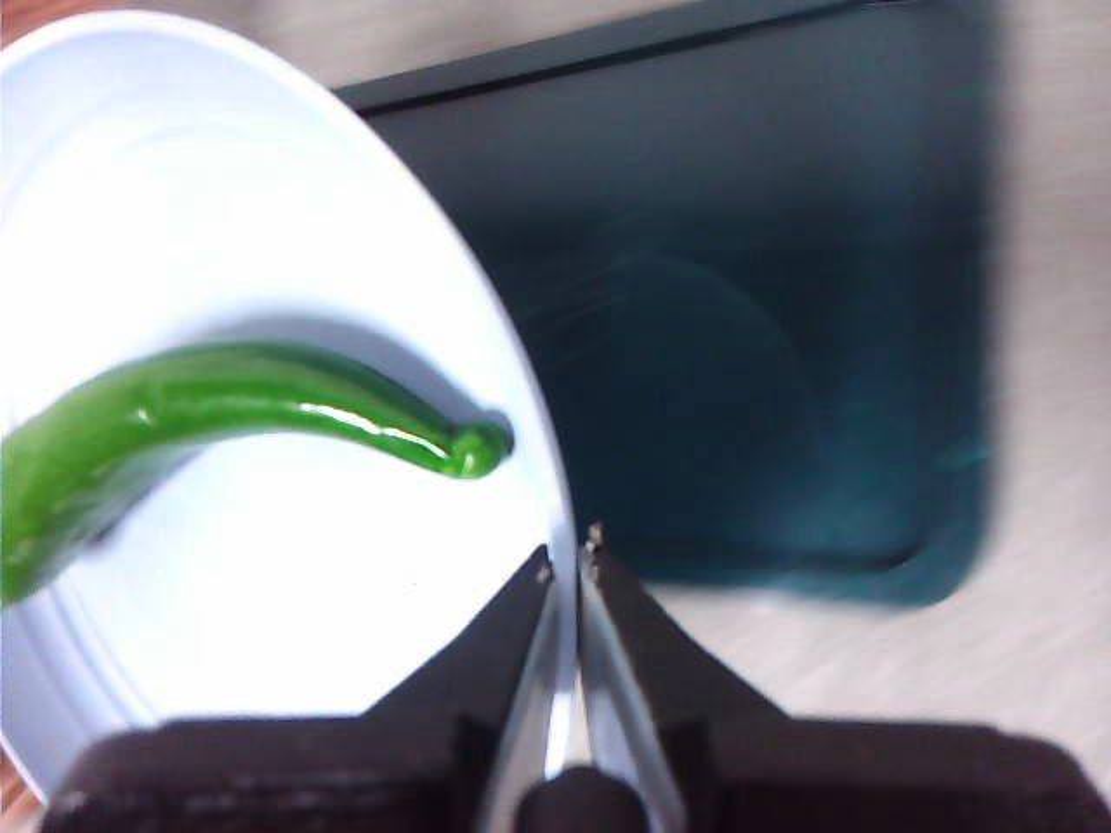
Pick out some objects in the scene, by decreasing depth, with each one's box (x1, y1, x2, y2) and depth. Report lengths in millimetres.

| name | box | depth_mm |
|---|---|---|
| dark teal tray | [342, 0, 996, 602] | 215 |
| green chili pepper | [0, 342, 509, 604] | 163 |

